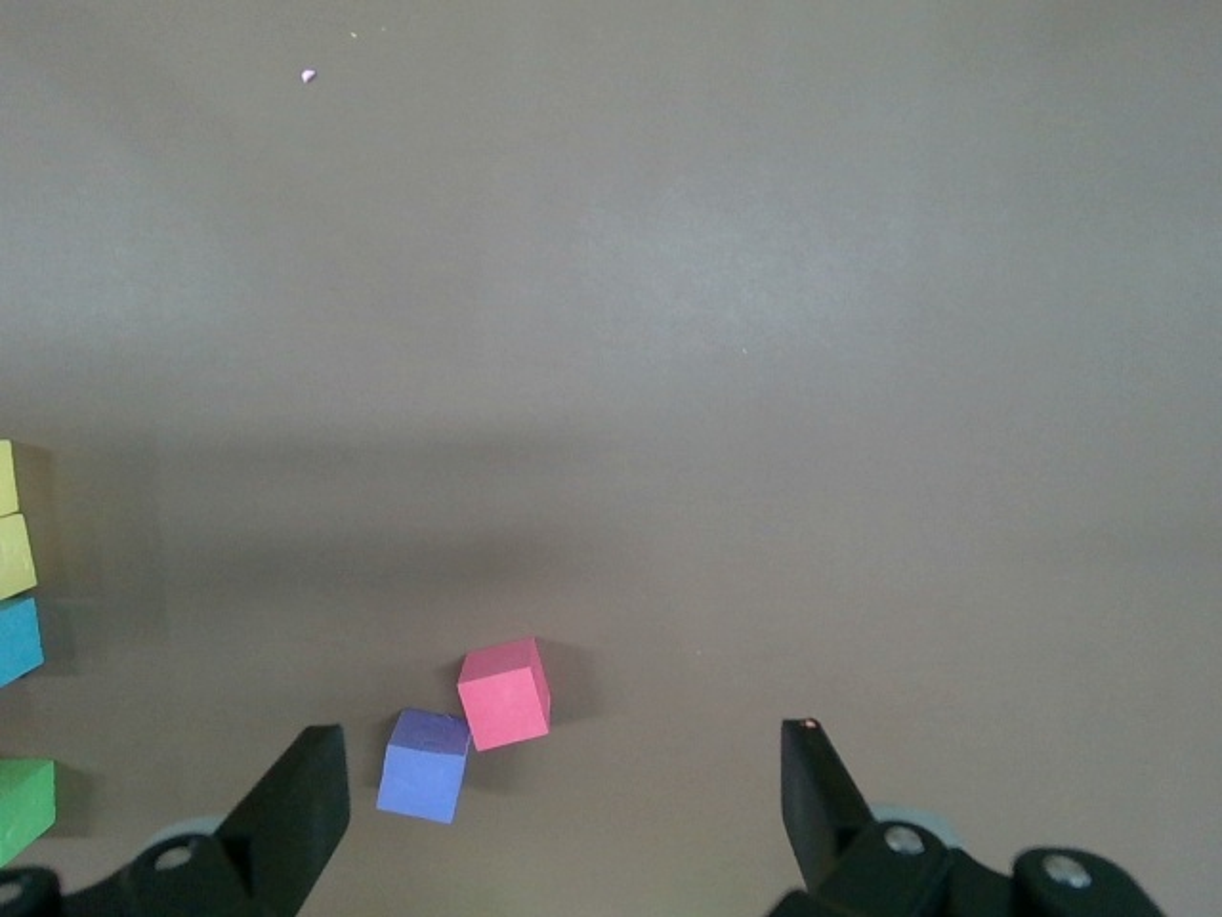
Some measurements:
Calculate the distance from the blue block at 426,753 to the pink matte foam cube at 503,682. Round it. 0.09 m
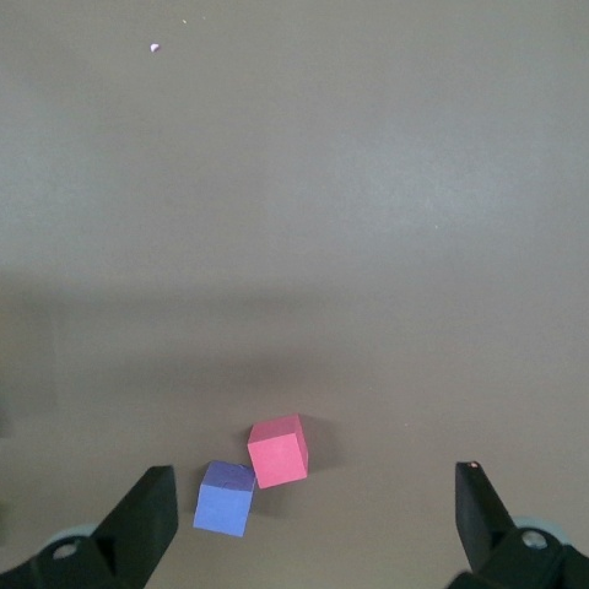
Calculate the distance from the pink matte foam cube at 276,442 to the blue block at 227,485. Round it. 0.09 m
